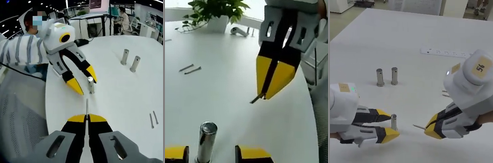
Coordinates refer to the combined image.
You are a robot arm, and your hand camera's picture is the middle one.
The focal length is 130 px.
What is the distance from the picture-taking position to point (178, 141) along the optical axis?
0.446 feet

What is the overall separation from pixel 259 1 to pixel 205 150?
2585 millimetres

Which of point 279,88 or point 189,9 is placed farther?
point 189,9

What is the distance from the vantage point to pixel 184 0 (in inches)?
101.77

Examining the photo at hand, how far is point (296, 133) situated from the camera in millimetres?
211

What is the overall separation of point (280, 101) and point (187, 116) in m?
0.20

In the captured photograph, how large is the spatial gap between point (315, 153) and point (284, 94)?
0.16 metres

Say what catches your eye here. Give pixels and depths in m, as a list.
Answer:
- pin [206,143]: 0.103 m

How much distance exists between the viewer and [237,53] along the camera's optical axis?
50.8 cm

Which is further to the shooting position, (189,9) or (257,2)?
(189,9)

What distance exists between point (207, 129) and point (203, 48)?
0.42m

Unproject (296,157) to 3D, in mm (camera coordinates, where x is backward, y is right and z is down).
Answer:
(-166, 82, 108)

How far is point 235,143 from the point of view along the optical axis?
163 mm

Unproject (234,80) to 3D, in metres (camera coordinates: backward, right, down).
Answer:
(-0.312, -0.028, -0.003)

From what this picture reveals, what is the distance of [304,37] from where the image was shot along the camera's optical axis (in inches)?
6.01

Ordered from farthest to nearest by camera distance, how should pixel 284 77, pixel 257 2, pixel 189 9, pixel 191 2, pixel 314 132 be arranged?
pixel 189 9 > pixel 257 2 > pixel 191 2 > pixel 314 132 > pixel 284 77

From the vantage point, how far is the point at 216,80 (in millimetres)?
288

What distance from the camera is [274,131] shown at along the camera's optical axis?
20.4 centimetres
